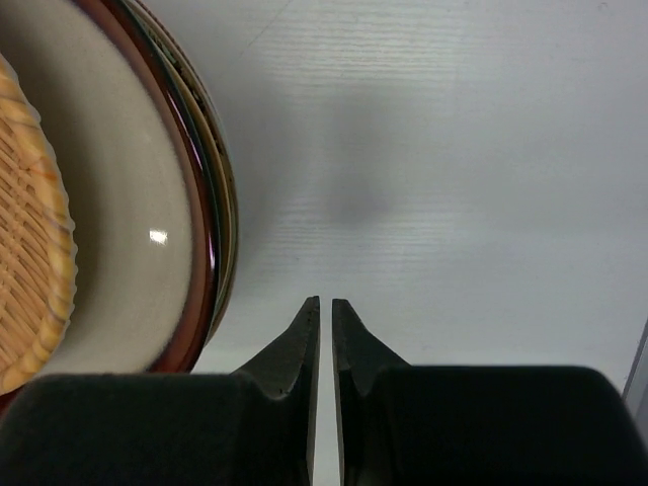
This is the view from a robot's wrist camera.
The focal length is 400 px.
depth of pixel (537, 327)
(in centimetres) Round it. Approximately 23 centimetres
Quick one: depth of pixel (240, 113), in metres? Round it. Approximately 0.20 metres
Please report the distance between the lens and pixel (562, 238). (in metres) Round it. Approximately 0.21 metres
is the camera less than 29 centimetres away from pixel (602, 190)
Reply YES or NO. YES
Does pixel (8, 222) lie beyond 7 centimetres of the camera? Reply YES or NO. YES
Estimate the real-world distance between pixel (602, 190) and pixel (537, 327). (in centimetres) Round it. Approximately 8 centimetres
